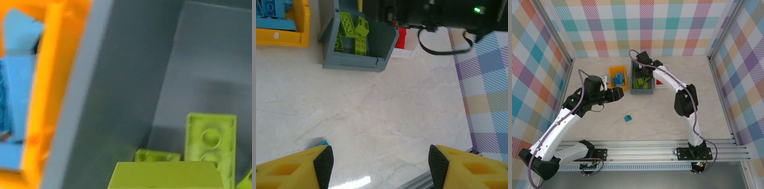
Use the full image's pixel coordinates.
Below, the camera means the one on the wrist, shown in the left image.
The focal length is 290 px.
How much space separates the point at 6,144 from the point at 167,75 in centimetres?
13.5

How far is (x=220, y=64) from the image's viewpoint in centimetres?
21.9

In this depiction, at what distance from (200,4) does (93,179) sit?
16.3cm

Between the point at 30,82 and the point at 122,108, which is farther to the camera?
the point at 30,82

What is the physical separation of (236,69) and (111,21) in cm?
12.3

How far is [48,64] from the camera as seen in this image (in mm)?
182

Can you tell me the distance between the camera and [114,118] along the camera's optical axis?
15.6cm

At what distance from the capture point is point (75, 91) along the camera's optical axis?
0.127 metres

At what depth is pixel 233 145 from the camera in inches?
6.80

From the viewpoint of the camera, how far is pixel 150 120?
0.719 feet

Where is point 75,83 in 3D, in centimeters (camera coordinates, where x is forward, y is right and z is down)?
(12.7, -2.1, -0.5)

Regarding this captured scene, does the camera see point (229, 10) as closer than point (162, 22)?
No

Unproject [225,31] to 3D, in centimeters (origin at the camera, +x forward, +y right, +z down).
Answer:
(22.2, 7.8, -5.0)

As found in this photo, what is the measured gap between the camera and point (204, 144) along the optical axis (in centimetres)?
17.8

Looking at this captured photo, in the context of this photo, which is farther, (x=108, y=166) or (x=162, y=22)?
(x=162, y=22)

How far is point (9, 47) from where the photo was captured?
24.7cm

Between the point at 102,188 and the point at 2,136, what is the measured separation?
0.398 ft
